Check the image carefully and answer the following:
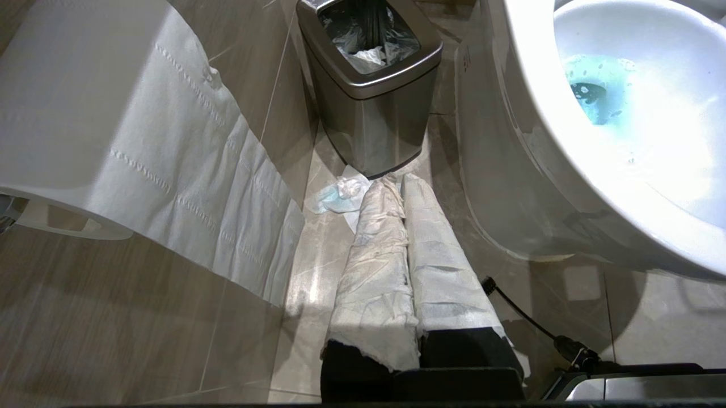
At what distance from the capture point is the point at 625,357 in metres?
0.652

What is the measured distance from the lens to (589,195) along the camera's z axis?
13.94 inches

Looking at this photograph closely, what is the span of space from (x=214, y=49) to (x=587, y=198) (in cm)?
41.9

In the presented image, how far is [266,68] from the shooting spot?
547 millimetres

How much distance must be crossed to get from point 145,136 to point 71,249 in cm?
11.8

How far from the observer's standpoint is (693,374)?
43.7cm

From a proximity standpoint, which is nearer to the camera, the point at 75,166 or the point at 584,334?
the point at 75,166

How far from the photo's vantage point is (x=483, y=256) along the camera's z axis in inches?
29.37

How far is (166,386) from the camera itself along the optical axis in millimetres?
359

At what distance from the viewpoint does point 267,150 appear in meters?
0.591

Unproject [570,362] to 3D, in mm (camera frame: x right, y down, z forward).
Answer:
(352, 263, 623)

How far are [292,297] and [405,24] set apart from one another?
0.551m

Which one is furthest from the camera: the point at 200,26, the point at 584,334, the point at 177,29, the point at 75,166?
the point at 584,334

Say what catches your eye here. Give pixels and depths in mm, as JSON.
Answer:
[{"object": "toilet bowl", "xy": [652, 142], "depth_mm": 533}]

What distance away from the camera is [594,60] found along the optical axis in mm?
586

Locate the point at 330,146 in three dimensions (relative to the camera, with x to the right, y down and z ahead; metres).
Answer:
(-0.081, -0.151, 0.885)

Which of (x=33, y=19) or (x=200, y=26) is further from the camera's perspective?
(x=200, y=26)

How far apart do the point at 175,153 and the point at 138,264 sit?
0.151 metres
